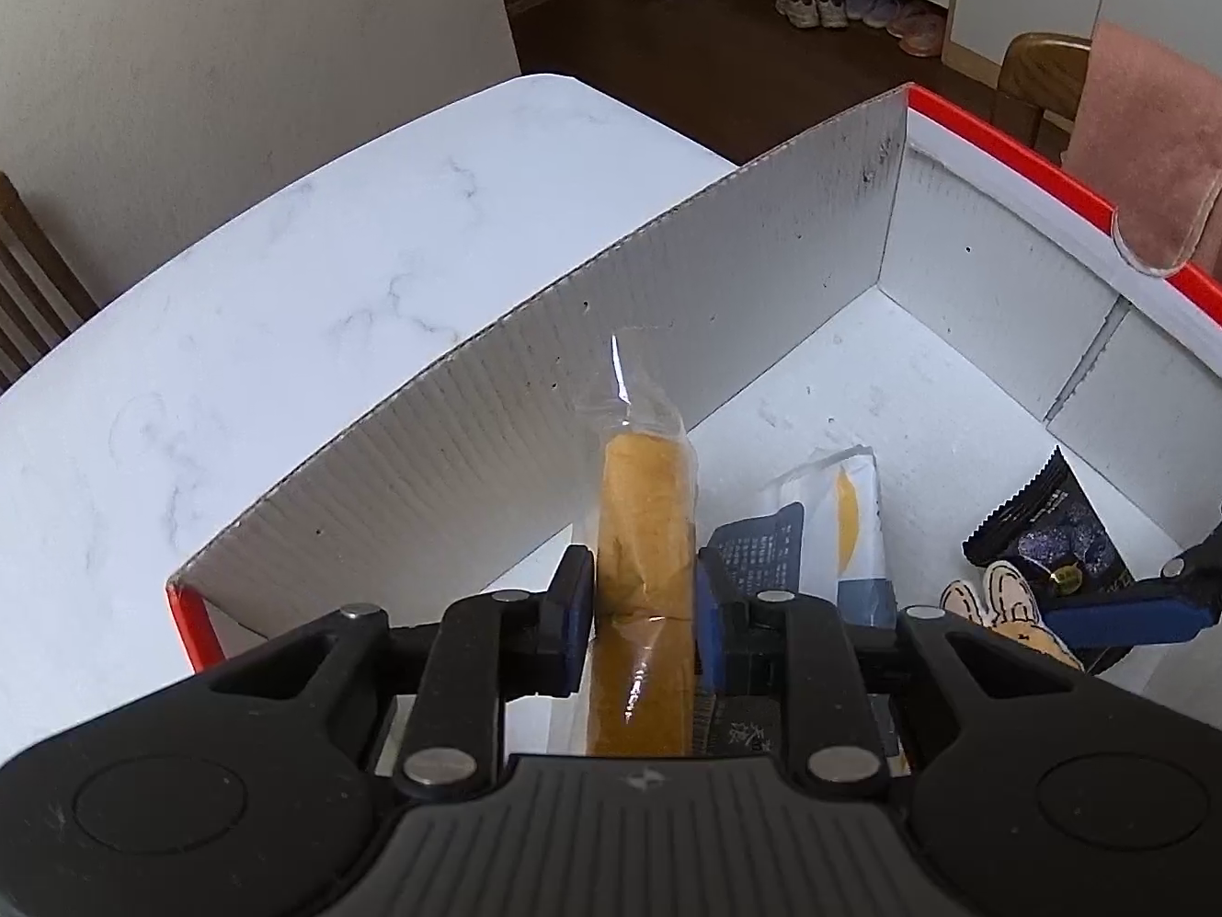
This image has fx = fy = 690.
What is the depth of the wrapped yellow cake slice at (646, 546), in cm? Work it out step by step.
Actual size ≈ 2.1 cm
Edges: (596, 545), (696, 547)
Size in pixels = √((696 - 596)² + (547 - 545)²) = 100 px
Depth = focal length × actual size / size in pixels = 690 × 2.1 / 100 = 14.5 cm
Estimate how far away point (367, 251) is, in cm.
35.5
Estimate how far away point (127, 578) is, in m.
0.256
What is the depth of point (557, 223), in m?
0.349
